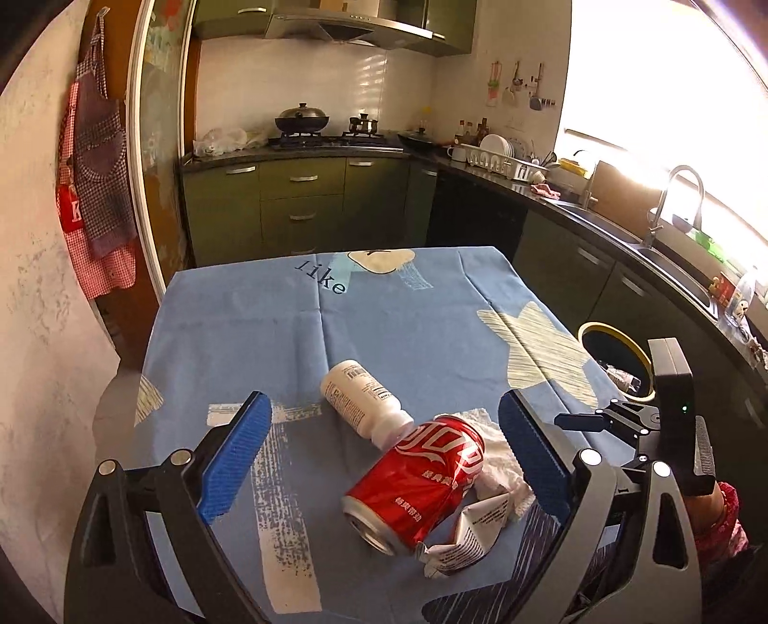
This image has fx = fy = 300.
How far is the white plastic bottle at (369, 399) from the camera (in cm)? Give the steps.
Real size ~ 4.5 cm
Opposite edges: (347, 423), (383, 386)
Size in pixels = sqrt((383 - 347)**2 + (423 - 386)**2) = 52 px
Depth = focal length * real size / size in pixels = 300 * 4.5 / 52 = 26.0 cm
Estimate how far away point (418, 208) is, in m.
1.615
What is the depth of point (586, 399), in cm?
31.1
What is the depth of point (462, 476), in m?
0.176
